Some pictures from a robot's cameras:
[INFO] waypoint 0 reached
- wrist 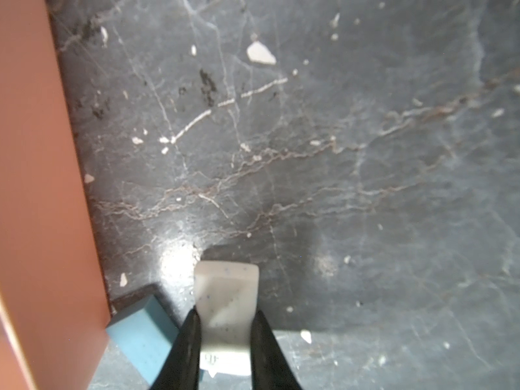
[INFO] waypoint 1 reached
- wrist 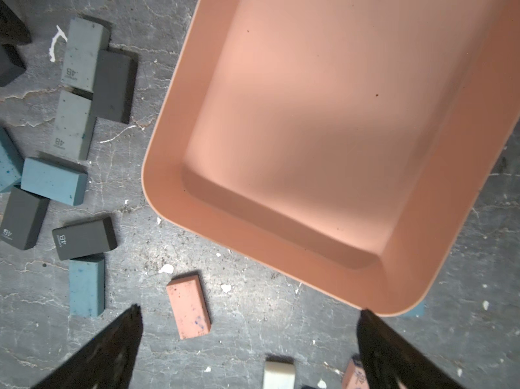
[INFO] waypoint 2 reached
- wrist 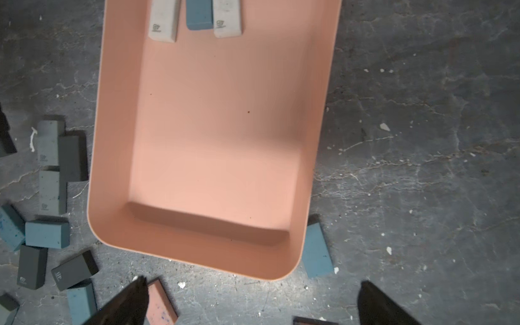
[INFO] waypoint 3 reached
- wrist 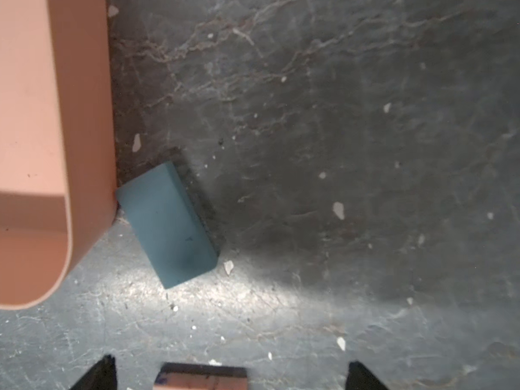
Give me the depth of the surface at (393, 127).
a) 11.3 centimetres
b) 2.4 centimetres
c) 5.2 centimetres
a)
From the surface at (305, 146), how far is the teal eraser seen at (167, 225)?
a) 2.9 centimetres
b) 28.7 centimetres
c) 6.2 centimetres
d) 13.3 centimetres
c)
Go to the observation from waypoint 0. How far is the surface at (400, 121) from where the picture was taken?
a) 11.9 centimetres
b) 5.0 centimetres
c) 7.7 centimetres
c)
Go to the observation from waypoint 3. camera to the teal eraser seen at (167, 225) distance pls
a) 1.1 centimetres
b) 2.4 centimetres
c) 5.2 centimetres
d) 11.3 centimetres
d)
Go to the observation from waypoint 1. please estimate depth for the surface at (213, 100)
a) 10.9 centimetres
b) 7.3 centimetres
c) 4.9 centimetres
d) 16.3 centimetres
d)
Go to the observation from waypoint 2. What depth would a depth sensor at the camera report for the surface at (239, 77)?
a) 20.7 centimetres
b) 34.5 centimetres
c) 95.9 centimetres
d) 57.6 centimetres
a)
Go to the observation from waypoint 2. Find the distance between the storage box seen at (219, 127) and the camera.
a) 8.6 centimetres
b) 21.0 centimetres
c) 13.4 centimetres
b)
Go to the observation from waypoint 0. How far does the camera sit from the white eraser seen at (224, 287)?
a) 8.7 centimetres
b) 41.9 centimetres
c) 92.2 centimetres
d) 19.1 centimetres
a)
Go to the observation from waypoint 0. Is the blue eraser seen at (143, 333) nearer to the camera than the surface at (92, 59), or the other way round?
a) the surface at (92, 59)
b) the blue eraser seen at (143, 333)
a)
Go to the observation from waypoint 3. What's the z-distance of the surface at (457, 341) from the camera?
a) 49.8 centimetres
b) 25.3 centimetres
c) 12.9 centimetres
c)
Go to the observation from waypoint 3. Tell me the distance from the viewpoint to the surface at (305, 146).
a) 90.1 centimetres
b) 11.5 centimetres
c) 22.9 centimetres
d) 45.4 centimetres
b)
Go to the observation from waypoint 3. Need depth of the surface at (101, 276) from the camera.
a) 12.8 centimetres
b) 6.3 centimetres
a)
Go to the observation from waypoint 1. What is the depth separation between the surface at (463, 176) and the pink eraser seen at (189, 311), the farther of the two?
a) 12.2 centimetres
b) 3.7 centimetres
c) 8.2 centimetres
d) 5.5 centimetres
b)
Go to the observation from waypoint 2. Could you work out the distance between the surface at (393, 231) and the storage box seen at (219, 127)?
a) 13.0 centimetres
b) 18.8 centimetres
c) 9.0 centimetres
b)
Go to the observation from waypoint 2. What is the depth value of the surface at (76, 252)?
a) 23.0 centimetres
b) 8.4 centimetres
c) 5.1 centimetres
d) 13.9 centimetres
a)
